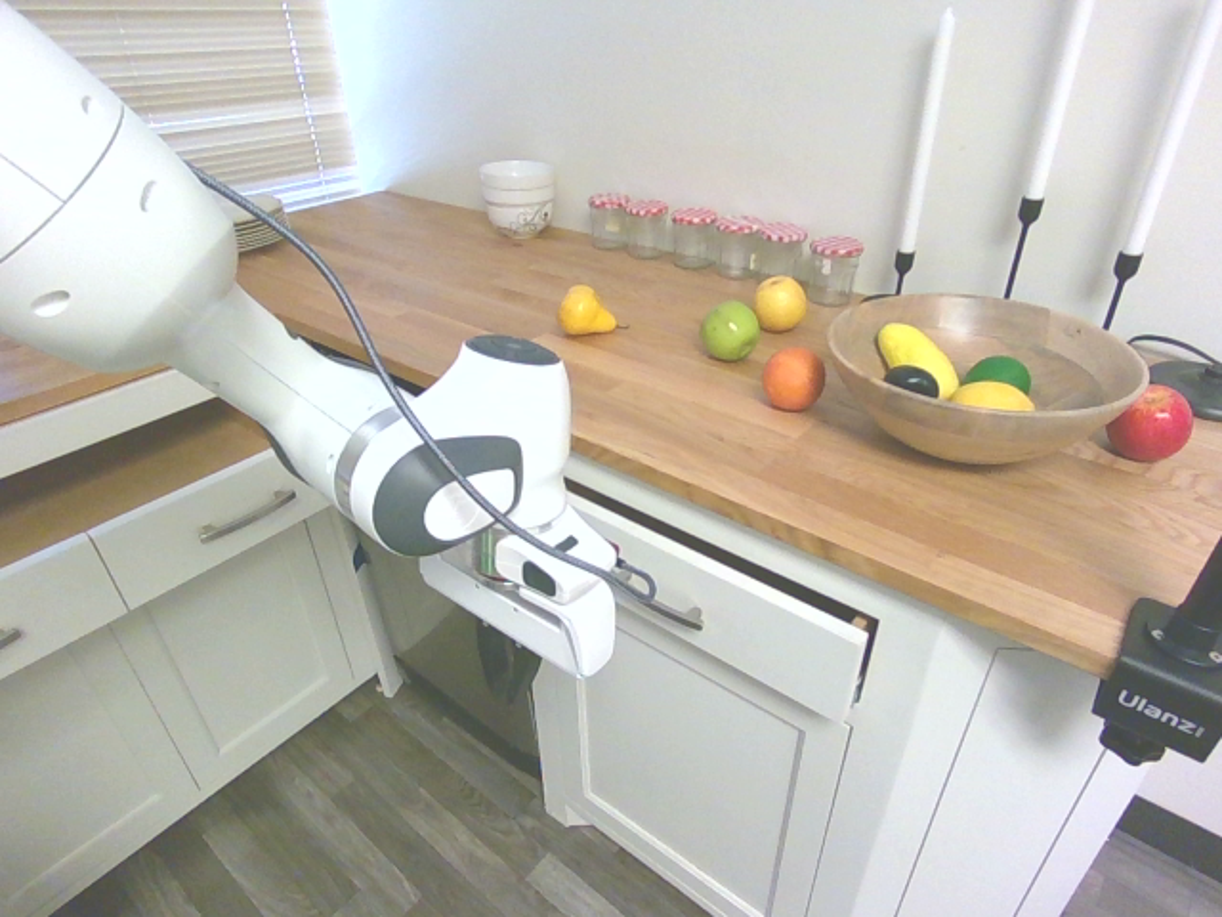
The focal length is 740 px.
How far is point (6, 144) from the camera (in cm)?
25.3
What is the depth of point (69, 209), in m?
0.271
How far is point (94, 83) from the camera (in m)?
0.285
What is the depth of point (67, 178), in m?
0.268
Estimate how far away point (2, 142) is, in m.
0.252
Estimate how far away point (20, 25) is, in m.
0.263
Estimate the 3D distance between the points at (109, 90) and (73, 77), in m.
0.018
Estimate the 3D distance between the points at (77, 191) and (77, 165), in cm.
0.9
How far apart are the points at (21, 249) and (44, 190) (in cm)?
2.3
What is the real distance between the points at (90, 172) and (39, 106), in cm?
2.4
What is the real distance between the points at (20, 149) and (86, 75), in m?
0.048
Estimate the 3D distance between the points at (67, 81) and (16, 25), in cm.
2.1
